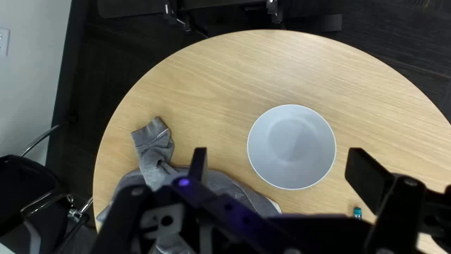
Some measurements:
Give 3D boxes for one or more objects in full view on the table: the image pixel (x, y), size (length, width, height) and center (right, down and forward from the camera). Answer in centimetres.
white bowl: [290, 146], [16.5, 16.5, 6.1], [13.2, 3.7, 53.4] cm

